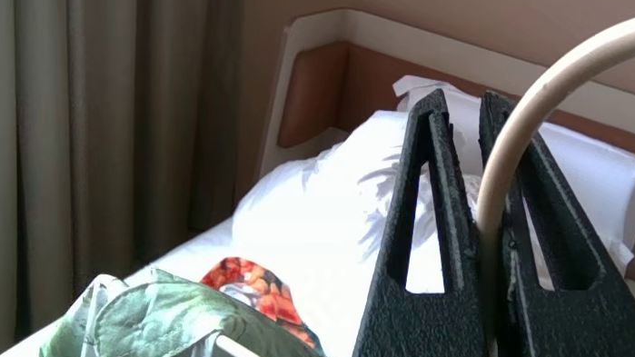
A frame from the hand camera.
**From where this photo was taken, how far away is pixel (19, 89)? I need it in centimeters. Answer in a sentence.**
Seen from the camera, pixel (19, 89) lies at a depth of 175.8 centimeters.

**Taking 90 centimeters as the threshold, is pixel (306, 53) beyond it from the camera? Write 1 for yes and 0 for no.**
1

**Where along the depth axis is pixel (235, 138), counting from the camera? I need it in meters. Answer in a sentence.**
Pixel (235, 138) lies at roughly 2.339 meters from the camera.

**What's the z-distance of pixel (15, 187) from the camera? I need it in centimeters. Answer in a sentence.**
Along the camera's viewing axis, pixel (15, 187) is 183.0 centimeters out.

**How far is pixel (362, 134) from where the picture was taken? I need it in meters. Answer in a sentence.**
In camera coordinates, pixel (362, 134) has a depth of 1.361 meters.

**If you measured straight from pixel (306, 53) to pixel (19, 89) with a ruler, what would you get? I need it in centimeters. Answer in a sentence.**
Taking depth into account, pixel (306, 53) and pixel (19, 89) are 79.2 centimeters apart.

